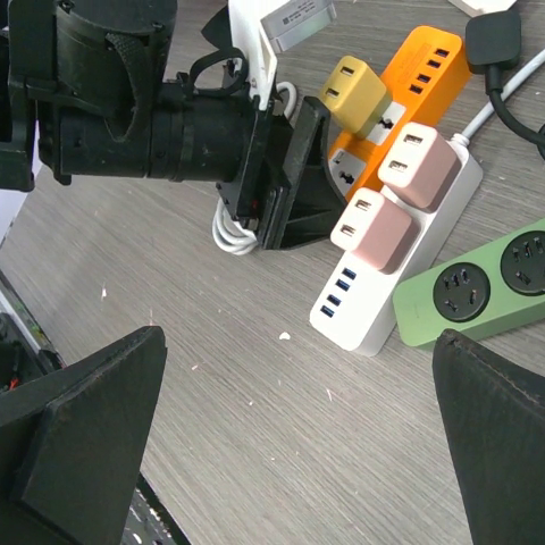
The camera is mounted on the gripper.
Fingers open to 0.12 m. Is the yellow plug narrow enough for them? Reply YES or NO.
YES
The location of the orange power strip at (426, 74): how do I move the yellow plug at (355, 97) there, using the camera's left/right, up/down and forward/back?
Right by 0.05 m, up by 0.02 m, forward by 0.01 m
